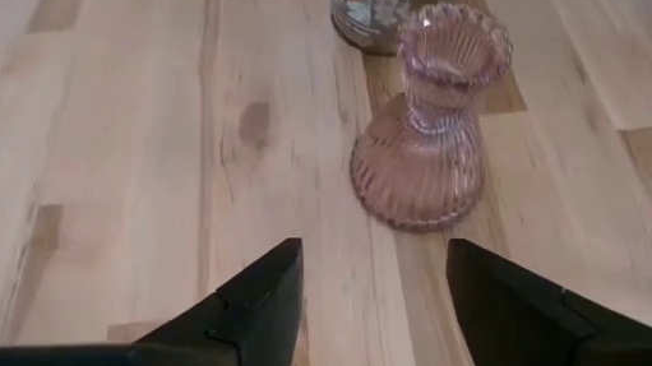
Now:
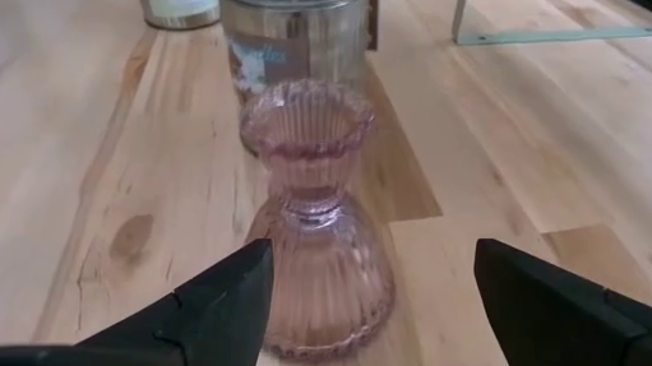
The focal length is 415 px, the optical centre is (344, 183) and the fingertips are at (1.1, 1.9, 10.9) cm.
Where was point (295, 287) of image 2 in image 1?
[409, 178]
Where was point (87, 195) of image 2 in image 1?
[206, 81]
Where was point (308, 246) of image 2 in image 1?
[425, 148]
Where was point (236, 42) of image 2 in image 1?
out of view
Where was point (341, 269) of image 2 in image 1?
[448, 166]
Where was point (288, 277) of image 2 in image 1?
[405, 170]
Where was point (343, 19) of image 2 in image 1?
out of view
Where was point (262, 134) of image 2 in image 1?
[409, 56]
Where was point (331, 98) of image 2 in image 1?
[470, 24]
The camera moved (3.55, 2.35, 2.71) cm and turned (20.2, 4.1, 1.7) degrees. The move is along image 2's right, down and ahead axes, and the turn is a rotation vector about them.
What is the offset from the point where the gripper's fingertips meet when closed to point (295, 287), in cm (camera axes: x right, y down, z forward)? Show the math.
Same point in image 1: (409, 178)
Lens distortion: small
With the camera's turn undone = (409, 178) rotated by (-20.2, -4.1, -1.7) degrees = (384, 328)
Parallax in x = 384 − 295 = 89 px
Pixels from centre = 384 − 344 = 40 px
Depth = (focal length × move right − pixels from centre × move ahead) / parallax = (415 × 3.55 − 40 × 2.71) / 89 = (1473.25 − 108.4) / 89 = 1364.85 / 89 = 15.3 cm
Right of the camera = (x − centre x) × depth / focal length = (295 − 344) × 15.3 / 415 = -1.8 cm
Down from the camera = (y − centre y) × depth / focal length = (287 − 183) × 15.3 / 415 = 3.8 cm
From the fingertips = (right, down, depth) − fingertips = (-1.8, 3.8, 15.3) − (1.1, 1.9, 10.9) = (-2.9, 1.9, 4.4) cm
Between the fingers? no
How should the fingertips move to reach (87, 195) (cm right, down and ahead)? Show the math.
Same point in image 1: (206, 81)
Lens distortion: small
With the camera's turn undone = (206, 81) rotated by (-20.2, -4.1, -1.7) degrees = (175, 233)
Parallax in x = 175 − 87 = 88 px
Pixels from centre = 175 − 344 = -169 px
Depth = (focal length × move right − pixels from centre × move ahead) / parallax = (415 × 3.55 − (-169) × 2.71) / 88 = (1473.25 − (-457.99)) / 88 = 1931.24 / 88 = 21.9 cm
Right of the camera = (x − centre x) × depth / focal length = (87 − 344) × 21.9 / 415 = -13.6 cm
Down from the camera = (y − centre y) × depth / focal length = (195 − 183) × 21.9 / 415 = 0.6 cm
From the fingertips = (right, down, depth) − fingertips = (-13.6, 0.6, 21.9) − (1.1, 1.9, 10.9) = (-14.7, -1.3, 11.0) cm
Between the fingers? no
